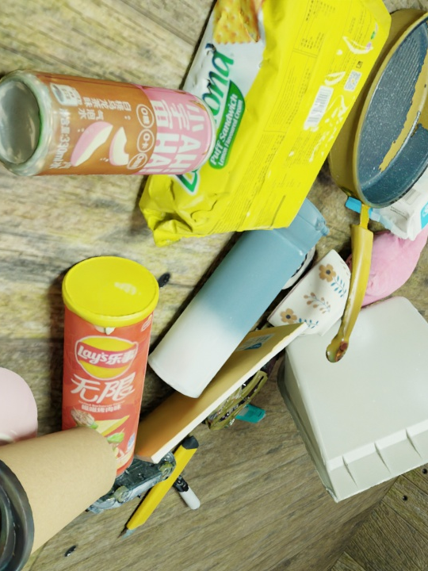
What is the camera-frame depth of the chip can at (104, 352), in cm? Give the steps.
Edge pixels: (150, 273), (118, 475)
True span across the line of sight ≈ 17.1 cm
Span in pixels = √((150 - 118)² + (475 - 273)²) = 205 px
Focal length ≈ 730 px
Distance = focal length × true span / span in pixels = 730 × 17.1 / 205 = 60.9 cm
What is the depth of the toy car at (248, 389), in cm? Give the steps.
Edge pixels: (204, 422), (277, 355)
True span across the line of sight ≈ 12.1 cm
Span in pixels = √((277 - 204)² + (422 - 355)²) = 99 px
Distance = focal length × true span / span in pixels = 730 × 12.1 / 99 = 89.2 cm
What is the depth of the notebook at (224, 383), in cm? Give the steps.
Edge pixels: (136, 457), (286, 325)
True span across the line of sight ≈ 20.7 cm
Span in pixels = √((286 - 136)² + (457 - 325)²) = 200 px
Distance = focal length × true span / span in pixels = 730 × 20.7 / 200 = 75.6 cm
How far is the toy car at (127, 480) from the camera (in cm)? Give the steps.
Edge pixels: (87, 509), (173, 455)
True span across the line of sight ≈ 10.9 cm
Span in pixels = √((173 - 87)² + (509 - 455)²) = 102 px
Distance = focal length × true span / span in pixels = 730 × 10.9 / 102 = 78.0 cm
